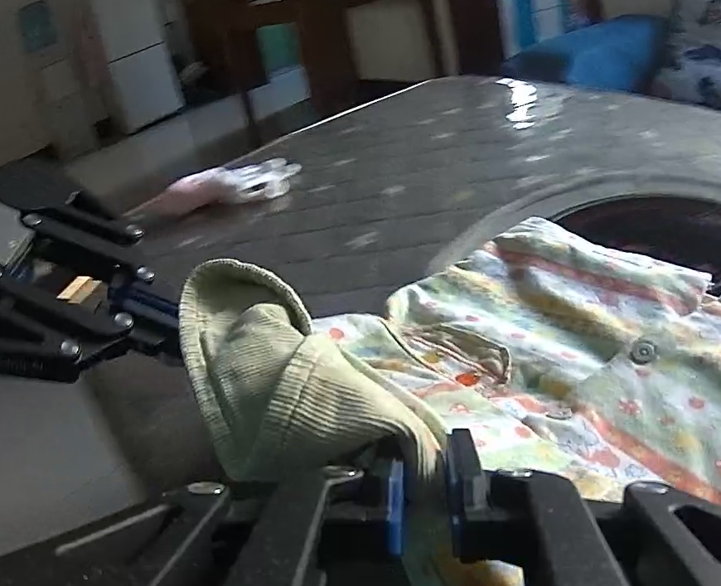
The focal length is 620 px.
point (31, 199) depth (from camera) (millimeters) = 271
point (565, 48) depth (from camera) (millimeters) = 1544
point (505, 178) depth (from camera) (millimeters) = 570
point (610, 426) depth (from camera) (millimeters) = 275
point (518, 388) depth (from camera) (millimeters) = 316
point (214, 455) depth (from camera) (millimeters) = 339
